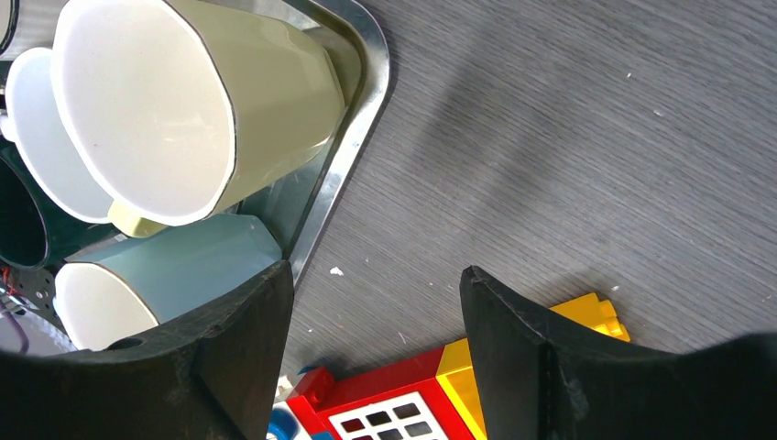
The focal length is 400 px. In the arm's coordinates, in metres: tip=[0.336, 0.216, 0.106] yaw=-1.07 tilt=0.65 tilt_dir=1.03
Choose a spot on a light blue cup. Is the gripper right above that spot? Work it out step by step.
Light blue cup: pixel (136, 283)
Spot straight below the gripper: (435, 206)
Error right in the picture ≈ -0.117 m
Error up in the picture ≈ -0.019 m
Picture right, in the arm's axes = (cos(yaw), sin(yaw)) = (cos(-1.07), sin(-1.07)) = (0.480, -0.877)
Picture up, in the arm's axes = (-sin(yaw), cos(yaw)) = (0.877, 0.480)
Move = error right × picture right + error up × picture up = -0.117 × (0.480, -0.877) + (-0.019) × (0.877, 0.480) = (-0.073, 0.093) m
Target = tip + move = (0.336, 0.216) + (-0.073, 0.093) = (0.263, 0.309) m
Length of the move = √((-0.073)² + 0.093²) = 0.118 m
Lined up (within 0.02 m)? 0.118 ≥ 0.02, so no
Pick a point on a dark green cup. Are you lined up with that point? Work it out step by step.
Dark green cup: pixel (27, 236)
Spot straight below the gripper: (435, 206)
Error right in the picture ≈ -0.280 m
Error up in the picture ≈ -0.031 m
Picture right, in the arm's axes = (cos(yaw), sin(yaw)) = (cos(-1.07), sin(-1.07)) = (0.480, -0.877)
Picture up, in the arm's axes = (-sin(yaw), cos(yaw)) = (0.877, 0.480)
Move = error right × picture right + error up × picture up = -0.280 × (0.480, -0.877) + (-0.031) × (0.877, 0.480) = (-0.162, 0.231) m
Target = tip + move = (0.336, 0.216) + (-0.162, 0.231) = (0.174, 0.447) m
Length of the move = √((-0.162)² + 0.231²) = 0.282 m
Lined up (within 0.02 m)? 0.282 ≥ 0.02, so no
